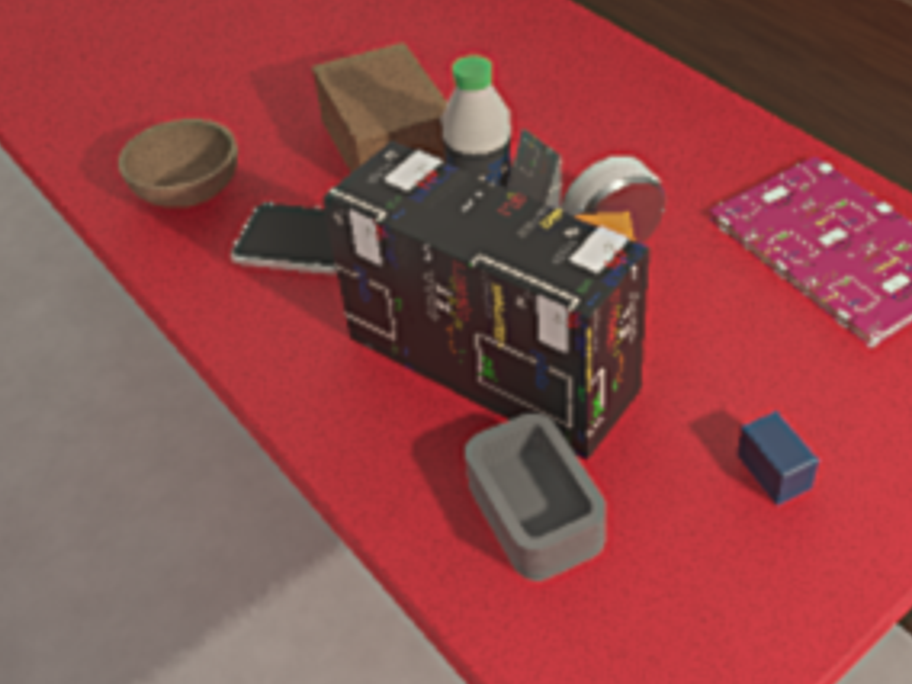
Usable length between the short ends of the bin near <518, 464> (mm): 84 mm
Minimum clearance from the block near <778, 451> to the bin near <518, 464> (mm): 113 mm
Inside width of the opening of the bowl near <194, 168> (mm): 93 mm
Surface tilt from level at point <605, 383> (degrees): 90°
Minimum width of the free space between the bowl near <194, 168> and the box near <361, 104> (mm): 88 mm
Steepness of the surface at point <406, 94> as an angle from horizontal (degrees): 0°
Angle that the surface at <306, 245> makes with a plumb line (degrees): 90°
